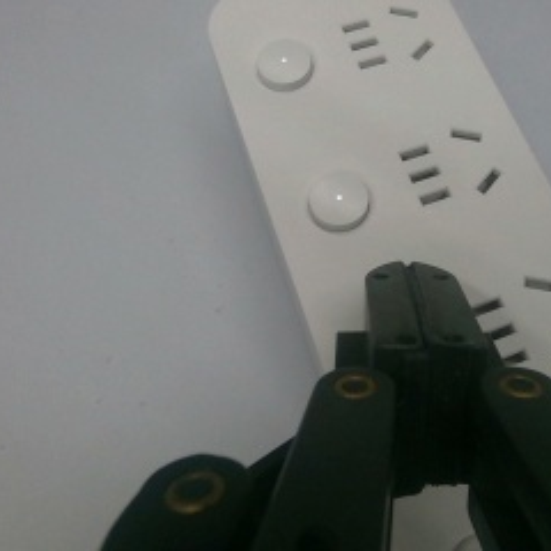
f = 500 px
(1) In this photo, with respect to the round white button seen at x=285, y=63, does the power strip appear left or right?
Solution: right
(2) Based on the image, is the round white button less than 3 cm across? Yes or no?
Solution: yes
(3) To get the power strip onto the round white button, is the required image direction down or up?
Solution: up
